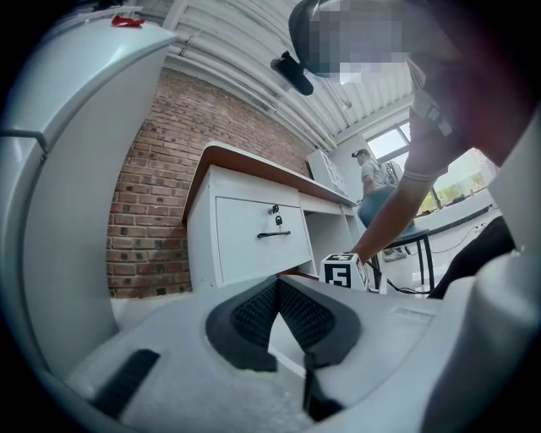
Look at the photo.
> Where in the image do you see a desk, and how far from the camera (in m)?
(245, 237), 0.276 m
